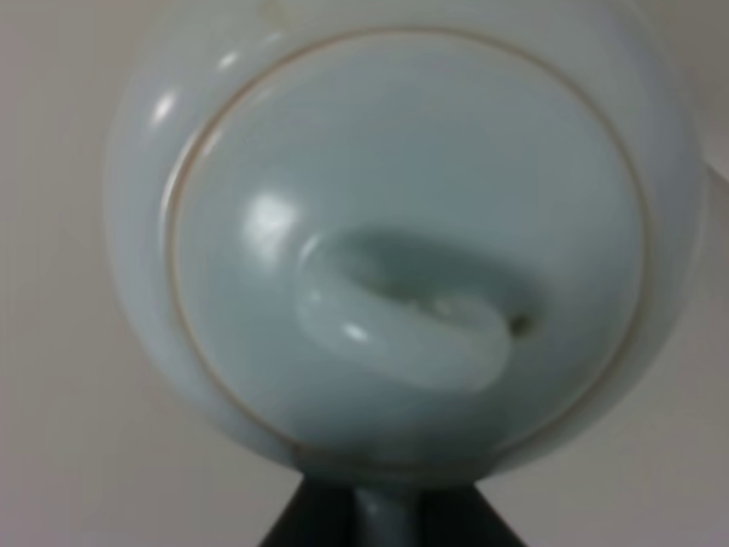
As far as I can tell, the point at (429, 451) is 0.107 m from the camera.
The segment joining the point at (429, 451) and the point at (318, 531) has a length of 0.024 m.
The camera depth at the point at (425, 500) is 0.099 m.
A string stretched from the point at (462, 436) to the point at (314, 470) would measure 0.023 m.
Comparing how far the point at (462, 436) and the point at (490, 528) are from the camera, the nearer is the point at (490, 528).
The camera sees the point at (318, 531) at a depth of 0.089 m.
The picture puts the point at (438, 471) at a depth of 0.104 m.
